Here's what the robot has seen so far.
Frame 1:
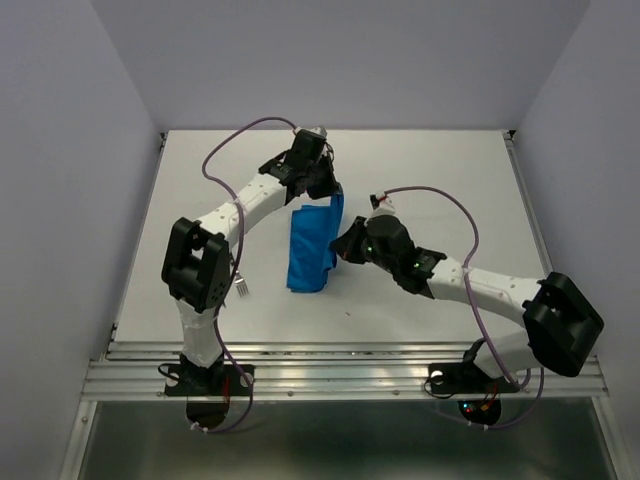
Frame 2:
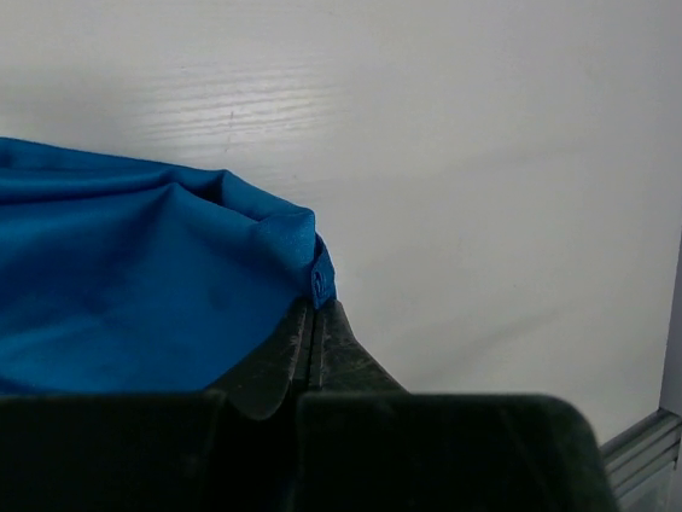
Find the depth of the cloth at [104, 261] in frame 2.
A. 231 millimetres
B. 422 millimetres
A. 231 millimetres
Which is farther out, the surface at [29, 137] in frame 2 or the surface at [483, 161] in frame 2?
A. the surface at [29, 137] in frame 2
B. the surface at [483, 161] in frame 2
B. the surface at [483, 161] in frame 2
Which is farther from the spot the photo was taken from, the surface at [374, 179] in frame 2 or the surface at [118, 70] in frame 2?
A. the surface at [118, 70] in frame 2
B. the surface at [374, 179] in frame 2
B. the surface at [374, 179] in frame 2
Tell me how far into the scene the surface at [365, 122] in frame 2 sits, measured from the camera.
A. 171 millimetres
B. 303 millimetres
B. 303 millimetres
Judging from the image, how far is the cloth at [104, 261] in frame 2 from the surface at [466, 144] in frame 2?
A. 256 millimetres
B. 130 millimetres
A. 256 millimetres
